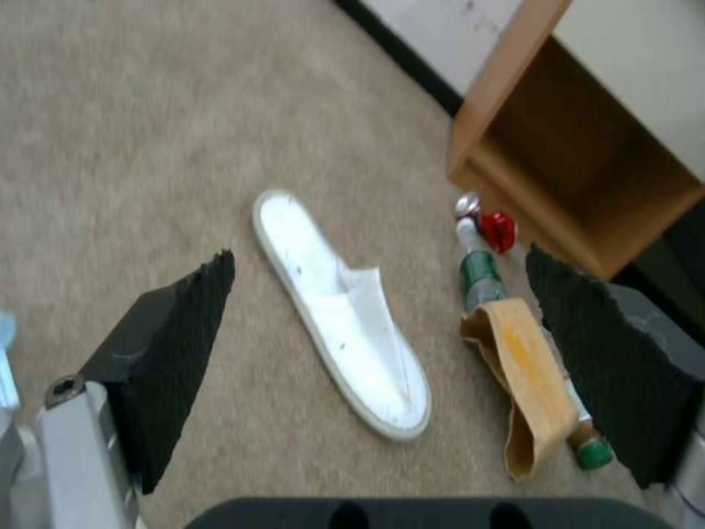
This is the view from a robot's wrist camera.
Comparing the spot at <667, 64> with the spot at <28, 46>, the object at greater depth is the spot at <667, 64>.
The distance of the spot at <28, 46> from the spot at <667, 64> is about 91.7 cm.
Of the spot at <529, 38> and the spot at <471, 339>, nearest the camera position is the spot at <471, 339>.
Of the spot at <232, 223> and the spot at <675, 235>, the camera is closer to the spot at <232, 223>.
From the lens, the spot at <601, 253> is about 81.4 cm away.
